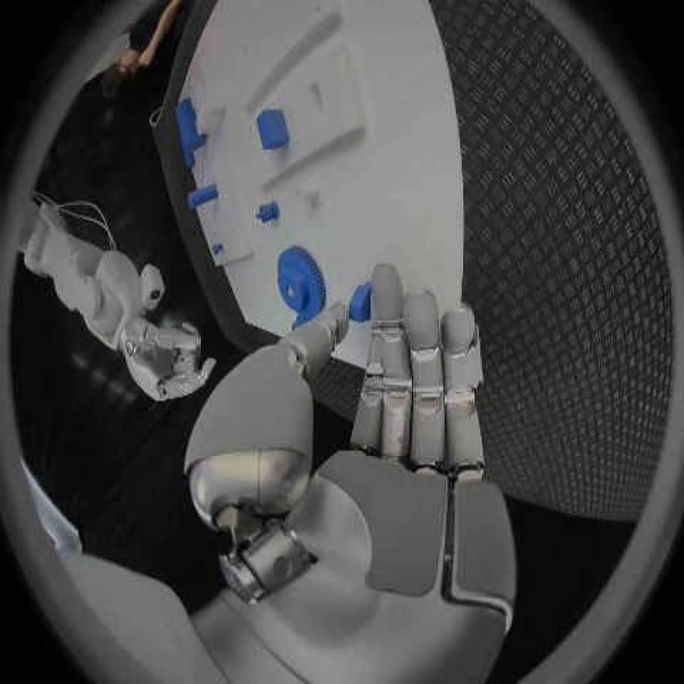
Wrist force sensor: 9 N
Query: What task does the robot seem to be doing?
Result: Picking up or handling small parts
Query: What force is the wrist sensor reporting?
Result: The wrist sensor is reporting 9 N.
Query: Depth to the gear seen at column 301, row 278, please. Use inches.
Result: About 6.6 inches.
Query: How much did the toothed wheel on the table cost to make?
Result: I can't tell what the toothed wheel cost from a photo.
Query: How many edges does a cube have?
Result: A cube has 12 edges.
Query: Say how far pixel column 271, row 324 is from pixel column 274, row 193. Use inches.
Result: About 6.7 inches.
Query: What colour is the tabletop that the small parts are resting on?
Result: The tabletop is white.
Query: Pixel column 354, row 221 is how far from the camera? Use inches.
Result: About 5.0 inches.
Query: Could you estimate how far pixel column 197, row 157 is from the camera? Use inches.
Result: About 7.7 inches.
